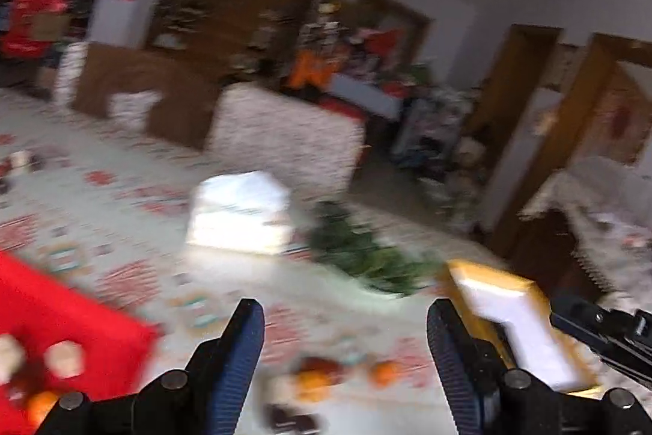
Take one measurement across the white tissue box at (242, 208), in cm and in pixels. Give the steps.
Physical size ≈ 11.7 cm
Edges: (238, 252), (247, 172)
Apparent size = sqrt((247 - 238)^2 + (252 - 172)^2) = 81 px
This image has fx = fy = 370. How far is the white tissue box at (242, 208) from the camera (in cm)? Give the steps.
Depth = focal length * physical size / apparent size = 370 * 11.7 / 81 = 53.4 cm
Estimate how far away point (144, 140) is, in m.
0.69
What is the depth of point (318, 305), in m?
0.49
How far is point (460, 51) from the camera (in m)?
4.54
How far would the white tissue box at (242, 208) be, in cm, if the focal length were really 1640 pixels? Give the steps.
Depth = focal length * physical size / apparent size = 1640 * 11.7 / 81 = 236.9 cm
